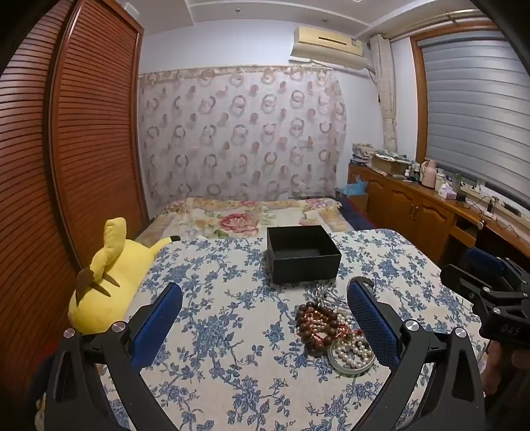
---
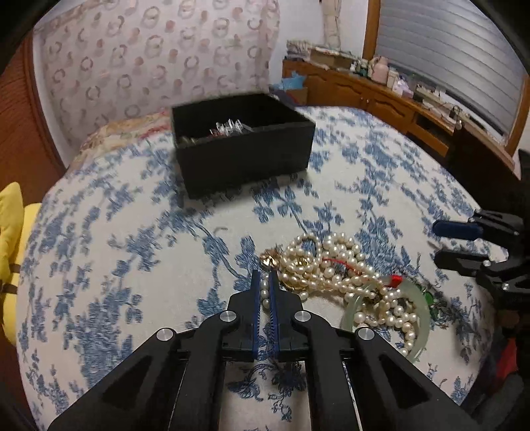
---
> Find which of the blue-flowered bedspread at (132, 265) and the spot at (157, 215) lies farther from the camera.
The spot at (157, 215)
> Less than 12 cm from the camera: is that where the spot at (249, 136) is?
Nope
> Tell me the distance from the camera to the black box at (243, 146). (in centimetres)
16.0 cm
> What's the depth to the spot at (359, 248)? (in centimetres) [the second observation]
14.6 cm
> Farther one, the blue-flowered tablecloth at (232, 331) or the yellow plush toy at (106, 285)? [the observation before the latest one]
The yellow plush toy
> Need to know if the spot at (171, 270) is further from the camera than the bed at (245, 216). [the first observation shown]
Nope
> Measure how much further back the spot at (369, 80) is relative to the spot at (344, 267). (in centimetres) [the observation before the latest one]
141.6 cm
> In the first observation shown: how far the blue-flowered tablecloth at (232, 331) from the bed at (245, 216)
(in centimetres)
112.8 cm
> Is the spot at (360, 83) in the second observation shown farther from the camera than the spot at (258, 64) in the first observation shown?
Nope
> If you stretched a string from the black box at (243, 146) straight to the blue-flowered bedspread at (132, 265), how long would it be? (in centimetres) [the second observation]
13.3 cm
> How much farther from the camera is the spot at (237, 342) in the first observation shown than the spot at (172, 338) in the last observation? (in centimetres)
19.0 cm
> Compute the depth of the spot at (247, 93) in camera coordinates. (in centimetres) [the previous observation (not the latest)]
181.3 cm
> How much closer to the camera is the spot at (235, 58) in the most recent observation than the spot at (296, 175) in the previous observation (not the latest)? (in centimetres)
79.1 cm
